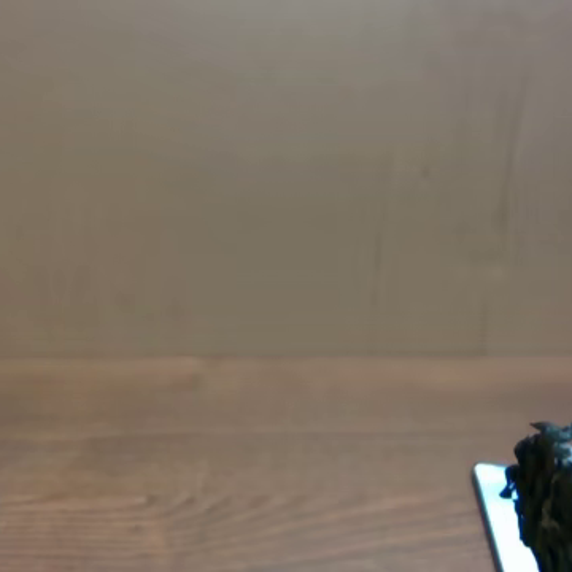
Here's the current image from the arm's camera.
the phone located at (499,518) offset from gripper (L/R) (cm; use signs: + is right)	+20.4
forward distance from the jaw tips along the gripper's axis to the phone located at (499,518) (cm)	20.8
